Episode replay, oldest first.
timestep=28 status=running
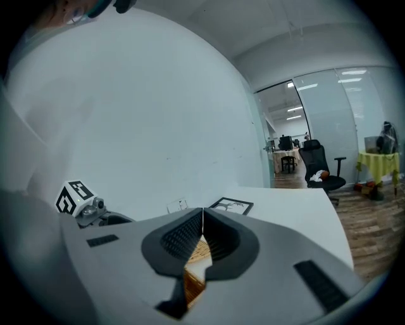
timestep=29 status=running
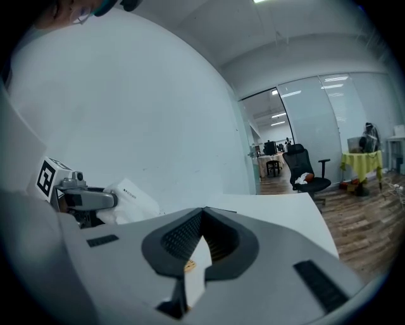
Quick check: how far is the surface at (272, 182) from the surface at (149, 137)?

About 3041 millimeters.

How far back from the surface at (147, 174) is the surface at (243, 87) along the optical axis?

About 1435 millimeters.

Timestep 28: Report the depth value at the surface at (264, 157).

About 1301 millimeters.

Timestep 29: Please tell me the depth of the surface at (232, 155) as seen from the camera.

About 1011 millimeters.

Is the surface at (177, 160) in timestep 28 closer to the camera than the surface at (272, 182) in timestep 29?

Yes.

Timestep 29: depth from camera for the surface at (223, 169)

About 806 millimeters.

